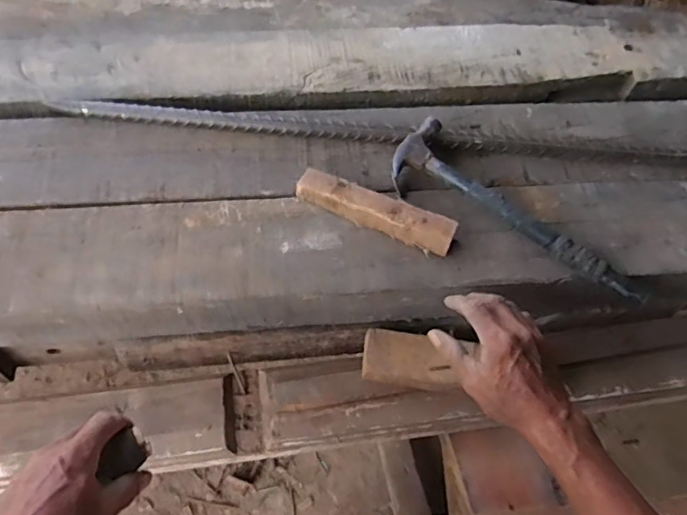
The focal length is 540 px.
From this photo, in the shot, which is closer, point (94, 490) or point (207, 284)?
point (94, 490)

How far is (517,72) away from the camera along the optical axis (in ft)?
2.702

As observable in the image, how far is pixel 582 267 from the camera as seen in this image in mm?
638

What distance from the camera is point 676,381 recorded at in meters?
0.721

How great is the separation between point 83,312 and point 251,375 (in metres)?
0.219

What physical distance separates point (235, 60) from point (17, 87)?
0.316 m

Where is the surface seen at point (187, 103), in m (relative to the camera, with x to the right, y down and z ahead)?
(-0.227, -0.224, 0.759)

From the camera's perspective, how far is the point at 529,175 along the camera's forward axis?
74.2cm

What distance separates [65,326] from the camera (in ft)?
1.947

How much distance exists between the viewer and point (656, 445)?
4.794 feet

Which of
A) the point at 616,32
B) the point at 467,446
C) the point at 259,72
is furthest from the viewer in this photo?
the point at 616,32

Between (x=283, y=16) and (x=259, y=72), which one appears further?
(x=283, y=16)

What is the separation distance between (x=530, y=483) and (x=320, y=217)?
41.7cm

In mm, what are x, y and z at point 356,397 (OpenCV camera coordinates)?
(15, 171, 667)

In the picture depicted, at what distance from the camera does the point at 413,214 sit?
0.644 meters

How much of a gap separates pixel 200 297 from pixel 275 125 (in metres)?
0.267

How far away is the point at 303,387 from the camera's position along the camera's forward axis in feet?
2.183

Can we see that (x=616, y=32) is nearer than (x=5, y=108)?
No

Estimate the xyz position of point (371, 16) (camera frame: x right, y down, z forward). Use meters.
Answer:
(0.048, -0.414, 0.912)

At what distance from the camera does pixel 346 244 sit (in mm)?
651

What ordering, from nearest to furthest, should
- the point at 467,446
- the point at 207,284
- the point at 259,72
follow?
the point at 207,284 → the point at 467,446 → the point at 259,72

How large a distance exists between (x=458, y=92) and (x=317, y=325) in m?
0.416

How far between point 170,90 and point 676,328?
776mm
